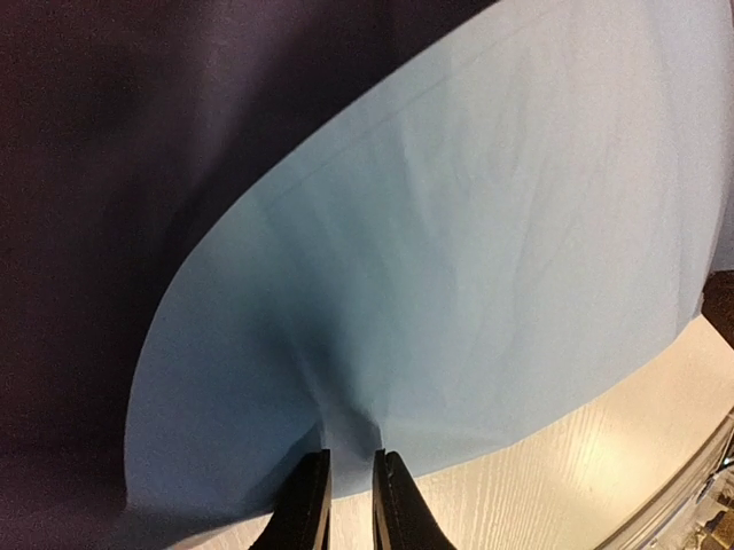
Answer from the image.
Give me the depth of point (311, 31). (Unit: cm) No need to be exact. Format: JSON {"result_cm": 7}
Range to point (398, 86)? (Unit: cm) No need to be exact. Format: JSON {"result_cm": 8}
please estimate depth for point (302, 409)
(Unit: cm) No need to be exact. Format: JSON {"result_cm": 9}
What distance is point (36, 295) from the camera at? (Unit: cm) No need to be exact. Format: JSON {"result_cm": 6}
